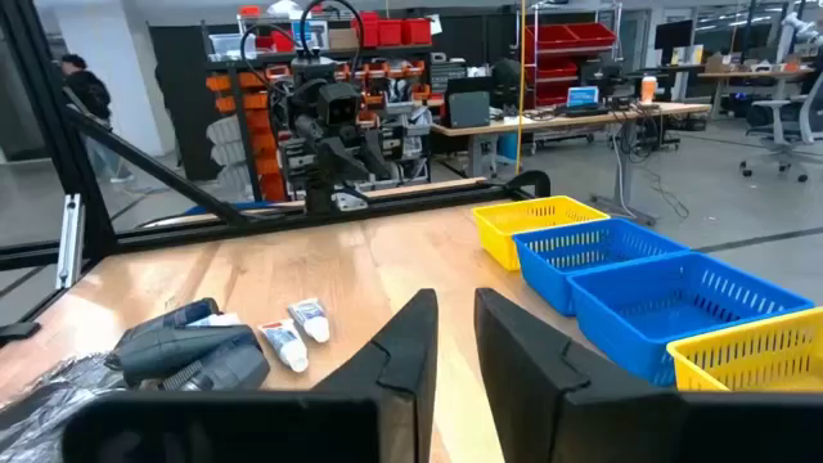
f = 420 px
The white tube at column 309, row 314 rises 2.0 cm from the work surface.
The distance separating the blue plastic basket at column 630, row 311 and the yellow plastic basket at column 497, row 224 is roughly 23.8 cm.
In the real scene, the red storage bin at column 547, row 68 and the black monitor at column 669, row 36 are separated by 118.5 cm, point to point.
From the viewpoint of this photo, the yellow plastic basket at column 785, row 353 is 30.7 cm away.
